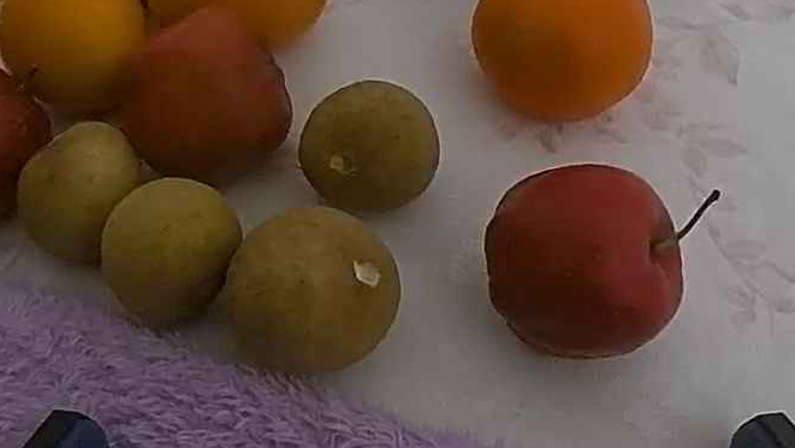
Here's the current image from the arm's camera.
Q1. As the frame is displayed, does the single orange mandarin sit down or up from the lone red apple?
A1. up

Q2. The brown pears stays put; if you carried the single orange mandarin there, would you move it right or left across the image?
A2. left

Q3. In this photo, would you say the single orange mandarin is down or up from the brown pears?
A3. up

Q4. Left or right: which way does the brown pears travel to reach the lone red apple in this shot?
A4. right

